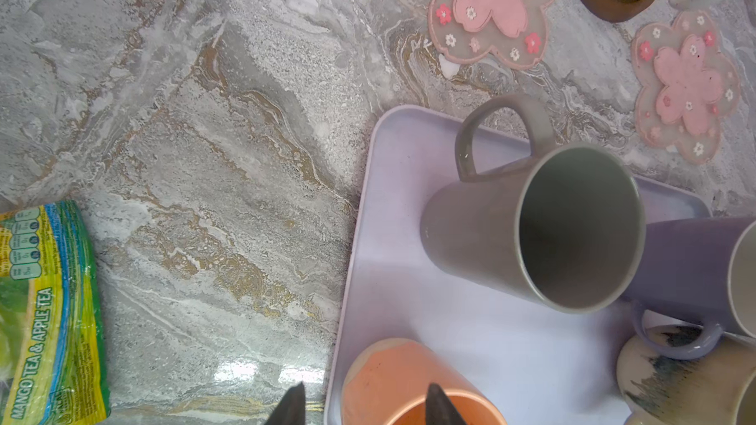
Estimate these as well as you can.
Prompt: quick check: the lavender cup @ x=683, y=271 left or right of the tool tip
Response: right

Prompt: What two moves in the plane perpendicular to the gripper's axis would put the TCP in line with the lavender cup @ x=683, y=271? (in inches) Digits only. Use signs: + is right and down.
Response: (10.2, 1.4)

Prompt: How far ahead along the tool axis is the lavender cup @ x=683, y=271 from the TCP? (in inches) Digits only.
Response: 5.0

